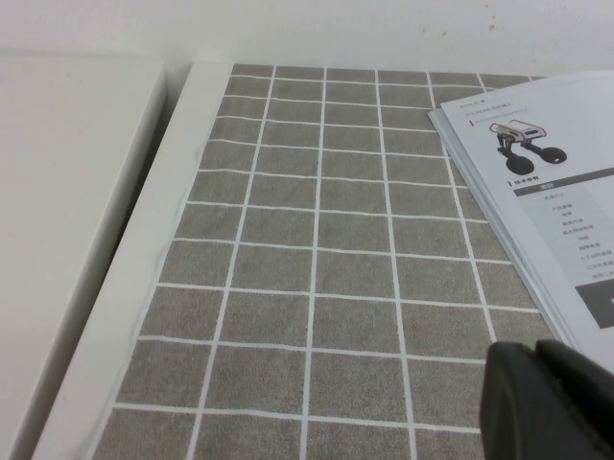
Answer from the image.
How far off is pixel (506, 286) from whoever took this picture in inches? 13.5 inches
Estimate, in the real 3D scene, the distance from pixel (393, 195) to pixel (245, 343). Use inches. 6.5 inches
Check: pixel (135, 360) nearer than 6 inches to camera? no
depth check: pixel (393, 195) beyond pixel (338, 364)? yes
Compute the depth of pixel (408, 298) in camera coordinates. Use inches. 13.1 inches
